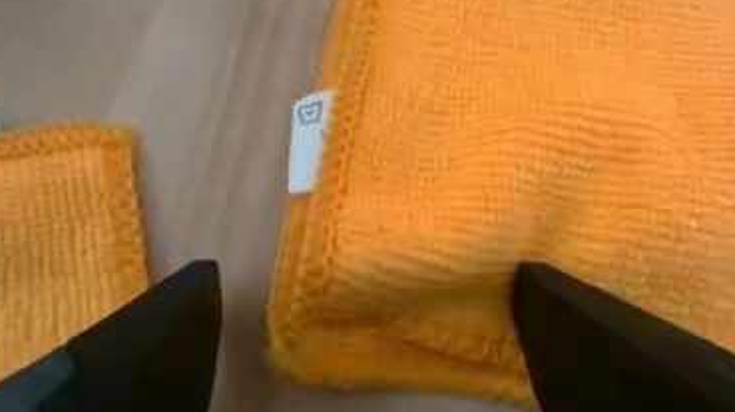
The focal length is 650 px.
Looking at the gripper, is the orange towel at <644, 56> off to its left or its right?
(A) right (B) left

A

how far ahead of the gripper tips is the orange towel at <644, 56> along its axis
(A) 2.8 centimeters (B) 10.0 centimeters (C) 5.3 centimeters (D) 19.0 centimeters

A

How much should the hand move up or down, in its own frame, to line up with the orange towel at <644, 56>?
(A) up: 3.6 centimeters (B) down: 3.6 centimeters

A

